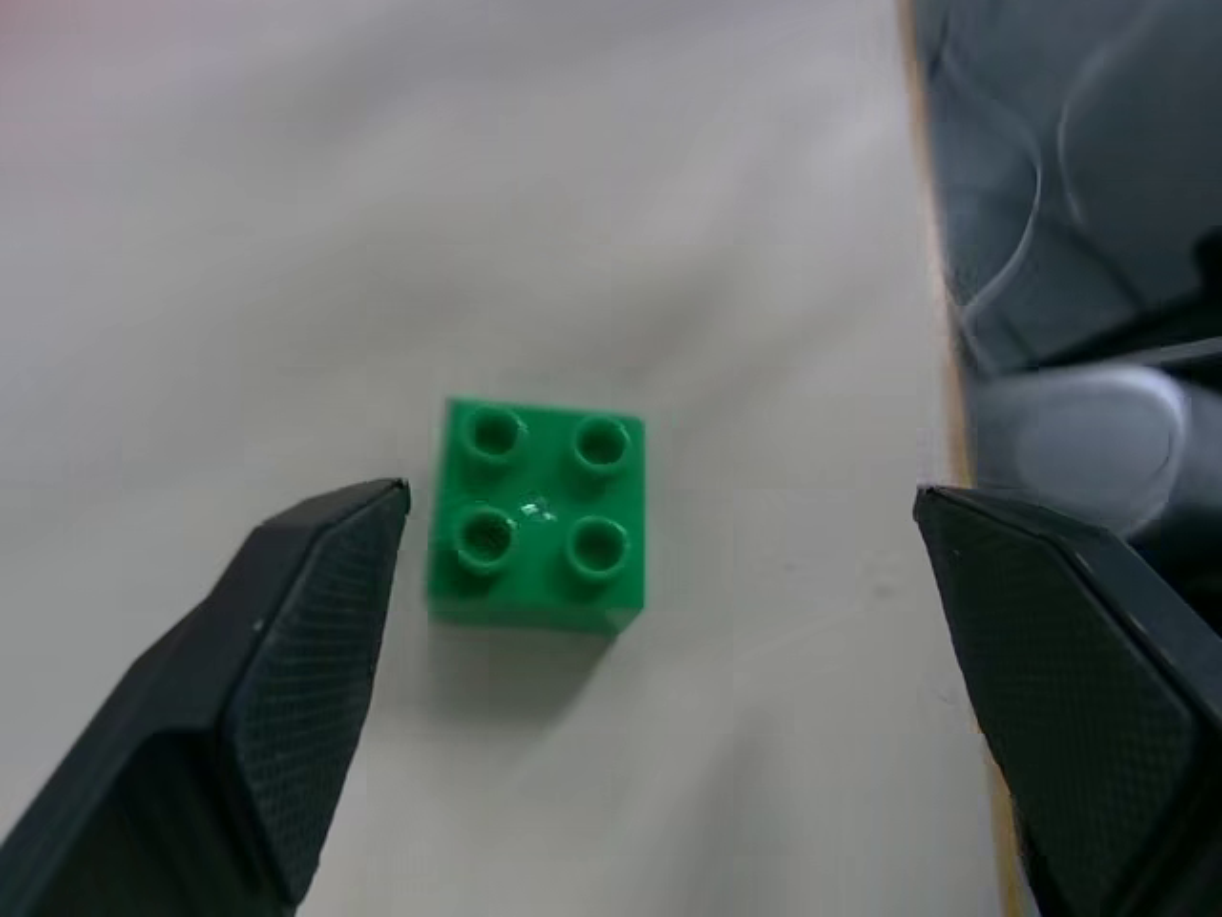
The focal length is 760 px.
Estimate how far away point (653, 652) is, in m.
0.12
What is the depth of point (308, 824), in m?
0.07
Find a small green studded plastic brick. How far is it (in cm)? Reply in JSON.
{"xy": [537, 543], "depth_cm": 11.2}
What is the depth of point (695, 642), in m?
0.12
